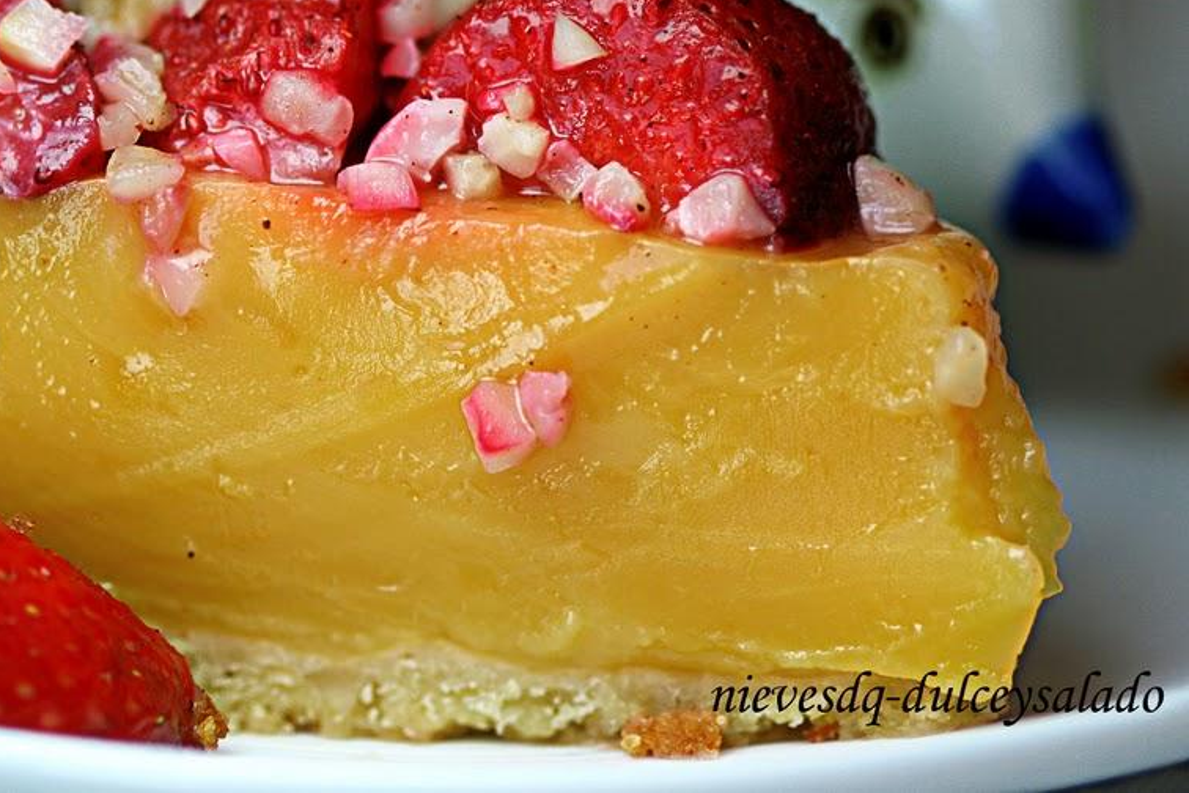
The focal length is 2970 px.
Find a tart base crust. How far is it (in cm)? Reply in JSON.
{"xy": [510, 699], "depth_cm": 20.1}
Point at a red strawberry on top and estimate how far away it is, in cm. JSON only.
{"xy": [670, 77], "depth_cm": 19.2}
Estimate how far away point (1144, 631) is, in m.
0.21
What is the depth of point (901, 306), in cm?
18.9
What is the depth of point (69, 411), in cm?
20.2
